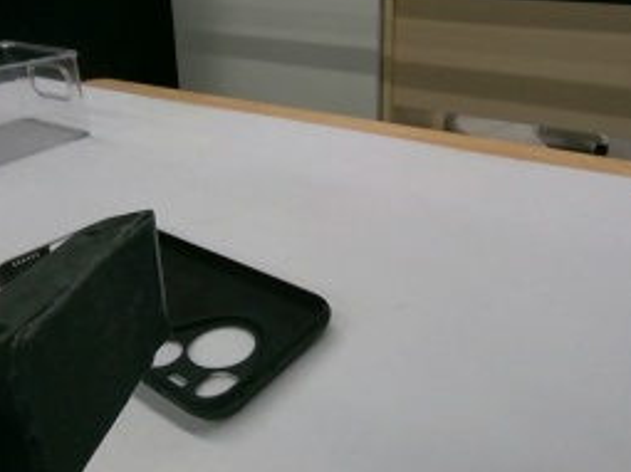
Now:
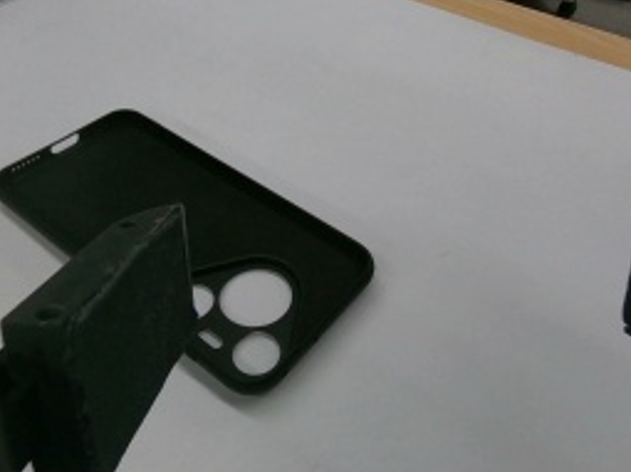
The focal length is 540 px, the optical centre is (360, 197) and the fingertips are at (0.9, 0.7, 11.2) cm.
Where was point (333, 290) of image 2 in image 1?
[293, 335]
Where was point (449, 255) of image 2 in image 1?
[405, 307]
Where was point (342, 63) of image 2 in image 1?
[316, 178]
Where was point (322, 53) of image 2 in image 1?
[299, 173]
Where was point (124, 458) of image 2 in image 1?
out of view
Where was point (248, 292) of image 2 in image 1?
[215, 344]
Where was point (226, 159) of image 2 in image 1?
[199, 244]
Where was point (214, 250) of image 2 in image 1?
[186, 312]
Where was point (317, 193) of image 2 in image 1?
[287, 271]
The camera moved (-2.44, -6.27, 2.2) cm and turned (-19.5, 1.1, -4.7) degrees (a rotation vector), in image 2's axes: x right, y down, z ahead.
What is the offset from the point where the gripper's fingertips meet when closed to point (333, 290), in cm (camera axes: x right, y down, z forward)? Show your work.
Same point in image 1: (293, 335)
Lens distortion: small
Without the rotation = (293, 335) rotated by (19.5, -1.1, 4.7) degrees = (281, 142)
Parallax in y = 142 - 290 = -148 px
Pixels from centre = 142 - 197 = -55 px
Depth = (focal length * move down - pixels from centre * move ahead) / parallax = (540 * (-6.27) - (-55) * 2.2) / (-148) = (-3385.8 - (-121)) / (-148) = -3264.8 / (-148) = 22.1 cm
Right of the camera = (x - centre x) * depth / focal length = (333 - 360) * 22.1 / 540 = -1.1 cm
Down from the camera = (y - centre y) * depth / focal length = (290 - 197) * 22.1 / 540 = 3.8 cm
From the fingertips = (right, down, depth) - fingertips = (-1.1, 3.8, 22.1) - (0.9, 0.7, 11.2) = (-2.0, 3.1, 10.9) cm
Between the fingers? no
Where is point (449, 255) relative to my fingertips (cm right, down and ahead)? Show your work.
Same point in image 1: (405, 307)
Lens distortion: small
Without the rotation = (405, 307) rotated by (19.5, -1.1, 4.7) degrees = (393, 124)
Parallax in y = 124 - 255 = -131 px
Pixels from centre = 124 - 197 = -73 px
Depth = (focal length * move down - pixels from centre * move ahead) / parallax = (540 * (-6.27) - (-73) * 2.2) / (-131) = (-3385.8 - (-160.6)) / (-131) = -3225.2 / (-131) = 24.6 cm
Right of the camera = (x - centre x) * depth / focal length = (449 - 360) * 24.6 / 540 = 4.1 cm
Down from the camera = (y - centre y) * depth / focal length = (255 - 197) * 24.6 / 540 = 2.6 cm
From the fingertips = (right, down, depth) - fingertips = (4.1, 2.6, 24.6) - (0.9, 0.7, 11.2) = (3.2, 1.9, 13.4) cm
Between the fingers? no
